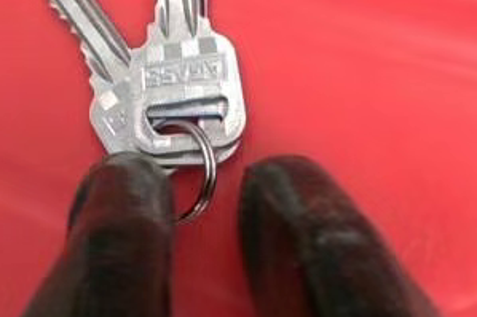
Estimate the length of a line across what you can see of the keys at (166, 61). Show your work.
True size ≈ 2.6 cm
Edges: (91, 87), (229, 40)
Apparent size = sqrt((229 - 91)^2 + (87 - 40)^2) = 146 px
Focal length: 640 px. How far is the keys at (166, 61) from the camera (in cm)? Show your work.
Depth = focal length * true size / apparent size = 640 * 2.6 / 146 = 11.4 cm
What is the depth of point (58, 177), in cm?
12.0
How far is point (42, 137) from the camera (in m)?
0.123
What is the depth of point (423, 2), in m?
0.111
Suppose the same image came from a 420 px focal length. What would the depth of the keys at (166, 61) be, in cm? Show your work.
Depth = focal length * true size / apparent size = 420 * 2.6 / 146 = 7.5 cm
